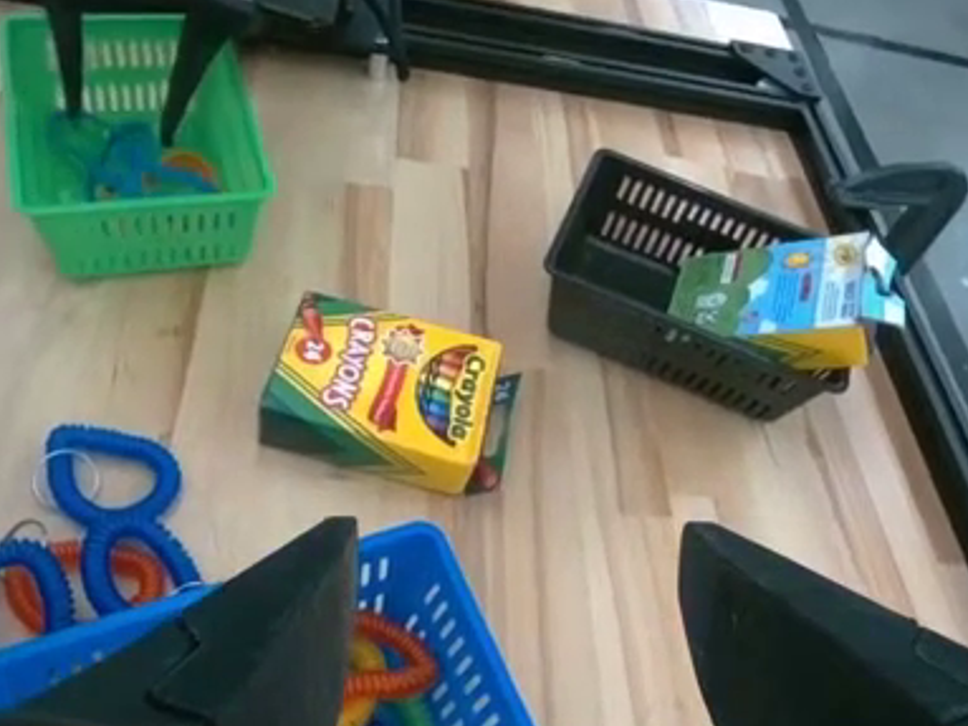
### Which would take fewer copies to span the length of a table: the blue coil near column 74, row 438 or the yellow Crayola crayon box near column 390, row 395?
the yellow Crayola crayon box

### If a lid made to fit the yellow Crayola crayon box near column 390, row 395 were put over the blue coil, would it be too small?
no

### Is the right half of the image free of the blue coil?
yes

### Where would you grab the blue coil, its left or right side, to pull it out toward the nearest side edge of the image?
left

